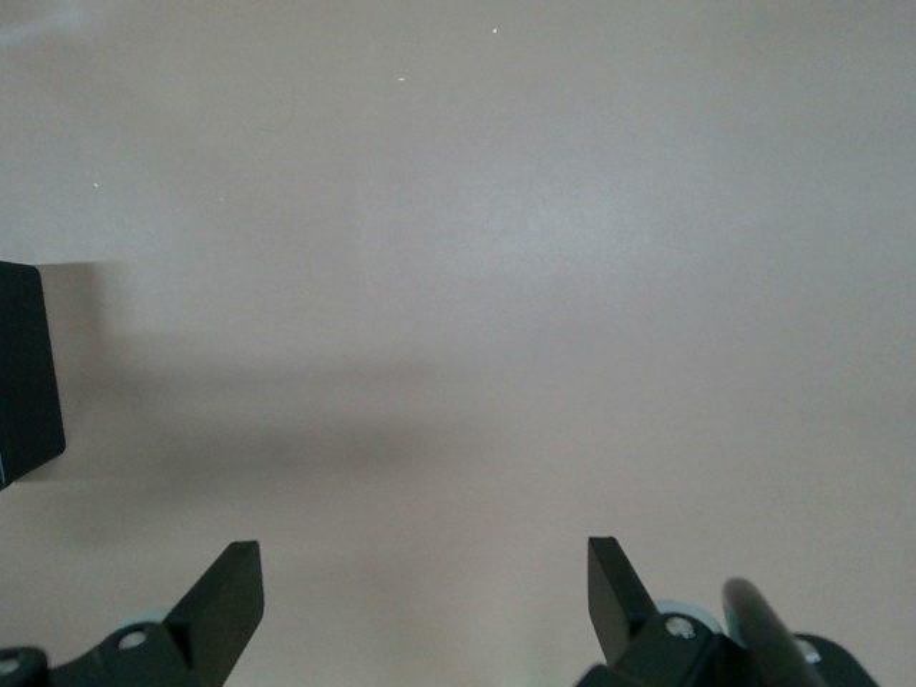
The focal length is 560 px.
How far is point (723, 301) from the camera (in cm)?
62.7
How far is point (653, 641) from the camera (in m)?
0.101
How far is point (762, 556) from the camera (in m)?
0.661
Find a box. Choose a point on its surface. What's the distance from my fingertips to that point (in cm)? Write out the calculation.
Where the fingertips would meet: at (425, 547), depth ≈ 16.4 cm
Box: at (26, 375), depth ≈ 58.4 cm
Ahead = object depth − fingertip depth = 58.4 − 16.4 = 42.0 cm
Right of the fingertips ≈ -45.2 cm
Down from the fingertips ≈ -2.8 cm
Straight-line distance = √(ahead² + right² + down²) = √(42.0² + (-45.2)² + (-2.8)²) = 61.8 cm
